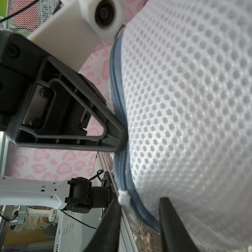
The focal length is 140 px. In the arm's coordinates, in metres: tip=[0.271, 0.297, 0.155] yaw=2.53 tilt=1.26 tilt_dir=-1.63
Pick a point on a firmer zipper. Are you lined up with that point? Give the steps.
Firmer zipper: at (120, 104)
Going straight down, the gripper lands at: (138, 207)
Error right in the picture ≈ 0.024 m, ignoring height (the point only appears left of the landing spot because of the viewpoint)
Error up in the picture ≈ 0.052 m
Picture right, in the arm's axes = (cos(yaw), sin(yaw)) = (cos(2.53), sin(2.53)) = (-0.819, 0.574)
Picture up, in the arm's axes = (-sin(yaw), cos(yaw)) = (-0.574, -0.819)
Move = error right · picture right + error up · picture up = 0.024 · (-0.819, 0.574) + 0.052 · (-0.574, -0.819) = (-0.050, -0.029) m
Target = tip + move = (0.271, 0.297) + (-0.050, -0.029) = (0.221, 0.268) m
Length of the move = √((-0.050)² + (-0.029)²) = 0.058 m
Lined up (within 0.02 m)? 0.058 ≥ 0.02, so no
